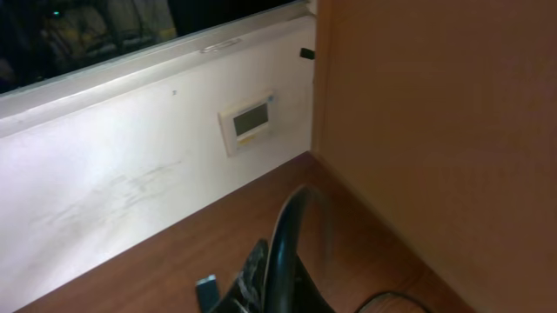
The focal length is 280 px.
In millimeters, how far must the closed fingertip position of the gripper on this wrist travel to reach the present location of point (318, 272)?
548

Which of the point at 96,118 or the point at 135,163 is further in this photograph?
the point at 135,163

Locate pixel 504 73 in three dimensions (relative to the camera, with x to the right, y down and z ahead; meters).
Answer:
(0.276, -0.099, 0.339)

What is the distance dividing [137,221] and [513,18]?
0.695m

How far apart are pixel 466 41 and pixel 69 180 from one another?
618 millimetres

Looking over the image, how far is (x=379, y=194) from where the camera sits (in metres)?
0.642

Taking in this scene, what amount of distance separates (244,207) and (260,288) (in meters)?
0.651

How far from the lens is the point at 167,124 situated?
1.633ft

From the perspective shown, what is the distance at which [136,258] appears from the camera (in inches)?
24.52

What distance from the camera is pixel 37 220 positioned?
0.467 m

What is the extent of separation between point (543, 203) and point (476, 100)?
157 mm

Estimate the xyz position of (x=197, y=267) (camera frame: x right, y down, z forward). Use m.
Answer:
(-0.171, 0.242, 0.607)

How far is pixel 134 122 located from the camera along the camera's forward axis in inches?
18.10

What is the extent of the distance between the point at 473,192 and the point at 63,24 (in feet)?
7.406

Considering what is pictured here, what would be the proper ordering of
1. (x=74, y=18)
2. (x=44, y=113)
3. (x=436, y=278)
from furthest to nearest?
(x=74, y=18)
(x=436, y=278)
(x=44, y=113)

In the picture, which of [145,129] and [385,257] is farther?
[385,257]

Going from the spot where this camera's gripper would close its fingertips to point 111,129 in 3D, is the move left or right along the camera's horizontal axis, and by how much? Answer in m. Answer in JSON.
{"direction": "left", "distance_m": 0.260}

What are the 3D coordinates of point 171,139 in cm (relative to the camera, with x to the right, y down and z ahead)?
(-19.4, -2.9, 52.1)

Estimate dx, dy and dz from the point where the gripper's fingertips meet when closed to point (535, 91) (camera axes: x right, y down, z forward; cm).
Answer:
(29.7, -10.8, 22.6)

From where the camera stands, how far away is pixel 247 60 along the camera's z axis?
51.2 cm

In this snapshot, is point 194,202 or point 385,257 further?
point 194,202

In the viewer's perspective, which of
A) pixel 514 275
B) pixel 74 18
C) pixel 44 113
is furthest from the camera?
pixel 74 18

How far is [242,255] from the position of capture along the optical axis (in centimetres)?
62.1

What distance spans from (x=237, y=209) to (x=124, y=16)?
6.139 feet

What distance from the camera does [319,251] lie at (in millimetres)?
622

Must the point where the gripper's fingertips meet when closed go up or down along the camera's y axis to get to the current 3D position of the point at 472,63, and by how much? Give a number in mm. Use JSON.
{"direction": "up", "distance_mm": 154}

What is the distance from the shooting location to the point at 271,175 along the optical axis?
2.522 feet
